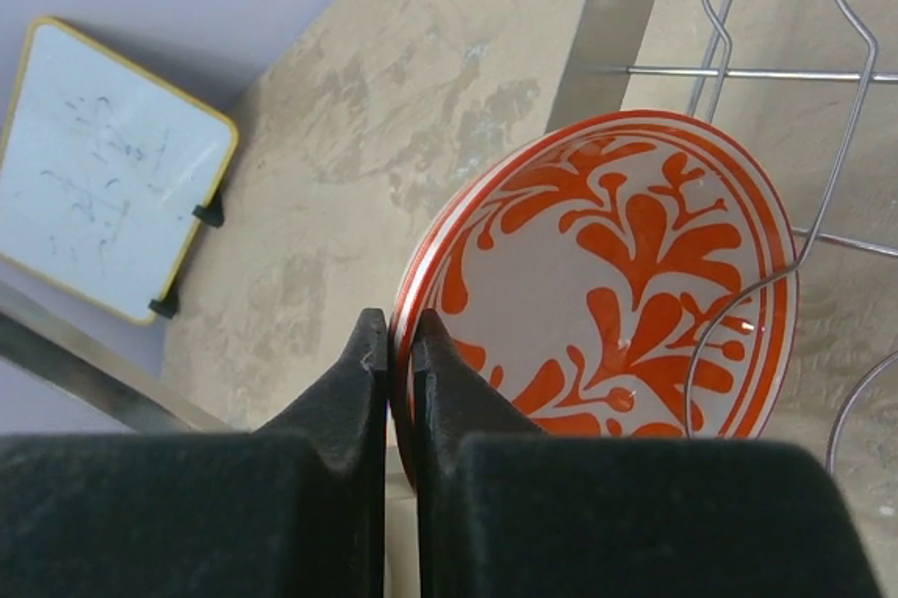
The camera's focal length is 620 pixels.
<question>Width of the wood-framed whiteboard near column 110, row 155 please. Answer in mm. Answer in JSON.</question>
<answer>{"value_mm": 209}</answer>
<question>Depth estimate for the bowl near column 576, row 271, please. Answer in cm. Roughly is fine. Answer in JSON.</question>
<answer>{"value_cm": 16}</answer>
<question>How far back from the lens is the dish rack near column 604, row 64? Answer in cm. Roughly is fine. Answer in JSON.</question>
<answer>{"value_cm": 19}</answer>
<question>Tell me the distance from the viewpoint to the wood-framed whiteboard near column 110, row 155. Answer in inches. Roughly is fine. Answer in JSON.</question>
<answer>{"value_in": 25}</answer>
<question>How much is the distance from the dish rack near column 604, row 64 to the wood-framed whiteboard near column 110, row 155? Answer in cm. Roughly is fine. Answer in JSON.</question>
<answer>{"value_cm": 57}</answer>
